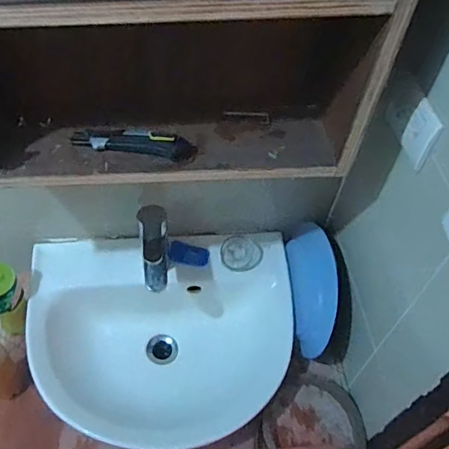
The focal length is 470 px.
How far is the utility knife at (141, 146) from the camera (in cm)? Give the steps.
Edge pixels: (73, 133), (197, 151)
True span parallel to the image plane ≈ 16.1 cm
Apparent span = √((197 - 73)² + (151 - 133)²) = 125 px
Depth = focal length · true span / apparent span = 470 · 16.1 / 125 = 60.5 cm
